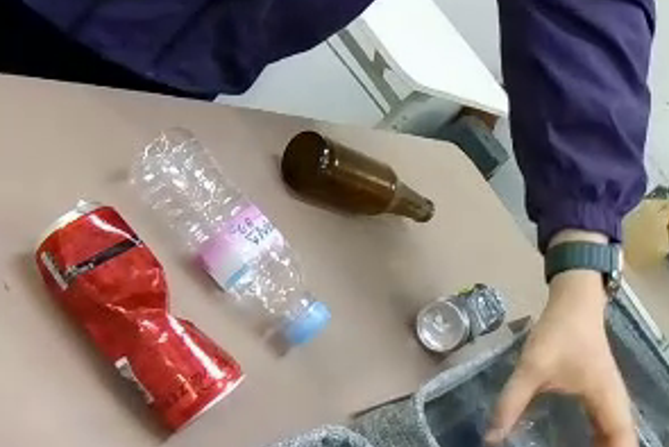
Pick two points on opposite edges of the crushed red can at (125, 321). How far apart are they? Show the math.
Physical span ≈ 4.8 cm
Edge pixels: (98, 346), (167, 286)
Apparent span = √((167 - 98)² + (346 - 286)²) = 91 px
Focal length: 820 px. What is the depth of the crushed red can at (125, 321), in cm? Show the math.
Distance from the camera = focal length · physical span / apparent span = 820 · 4.8 / 91 = 43.3 cm
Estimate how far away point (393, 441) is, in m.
0.470
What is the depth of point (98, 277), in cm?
39.9
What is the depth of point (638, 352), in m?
1.043
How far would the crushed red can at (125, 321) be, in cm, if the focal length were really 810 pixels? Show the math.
Distance from the camera = focal length · physical span / apparent span = 810 · 4.8 / 91 = 42.7 cm
